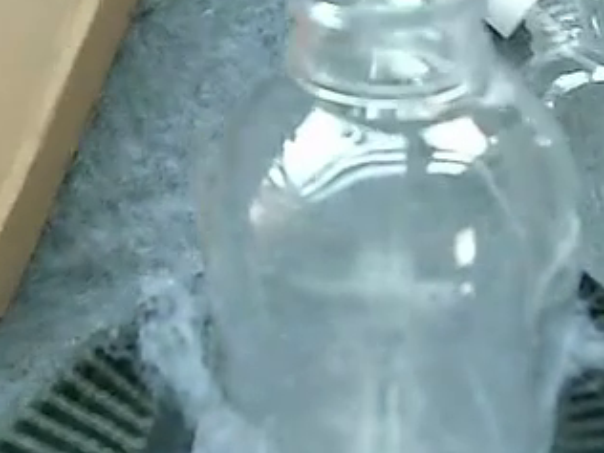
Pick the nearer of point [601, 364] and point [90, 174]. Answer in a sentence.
Point [601, 364] is nearer the lens.

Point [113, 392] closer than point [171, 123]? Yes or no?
Yes.

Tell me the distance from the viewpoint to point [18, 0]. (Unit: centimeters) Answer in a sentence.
It's roughly 29.3 centimetres from the lens.

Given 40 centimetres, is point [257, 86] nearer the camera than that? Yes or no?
Yes.

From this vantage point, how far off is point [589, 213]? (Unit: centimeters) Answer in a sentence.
It's about 28.6 centimetres away.

